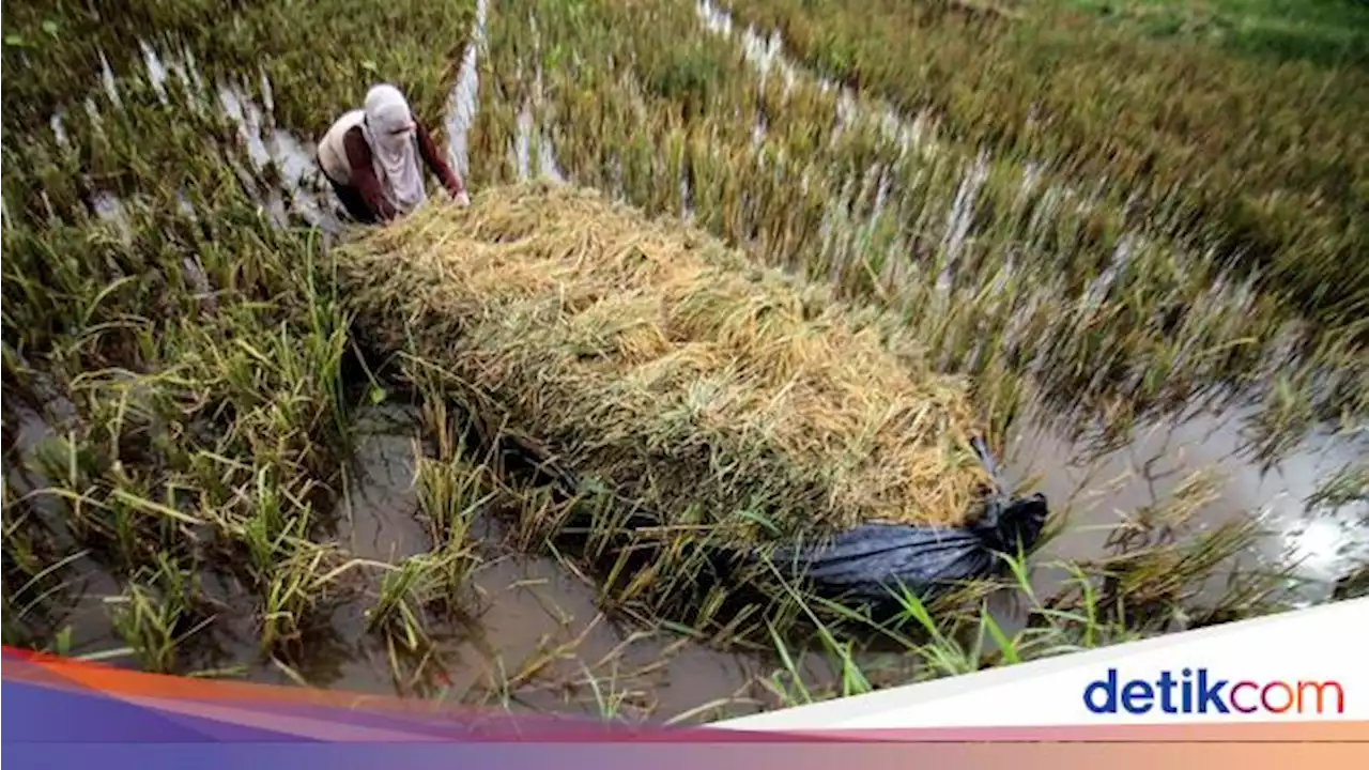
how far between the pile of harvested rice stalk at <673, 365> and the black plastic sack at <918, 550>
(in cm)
about 115.3 cm
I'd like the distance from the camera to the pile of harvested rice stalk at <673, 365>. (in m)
about 4.564 m
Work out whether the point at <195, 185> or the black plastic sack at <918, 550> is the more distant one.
the point at <195, 185>
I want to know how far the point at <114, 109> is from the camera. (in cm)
about 526.0 cm
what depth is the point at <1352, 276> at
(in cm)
about 474.8 cm
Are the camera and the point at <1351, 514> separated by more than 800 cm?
no
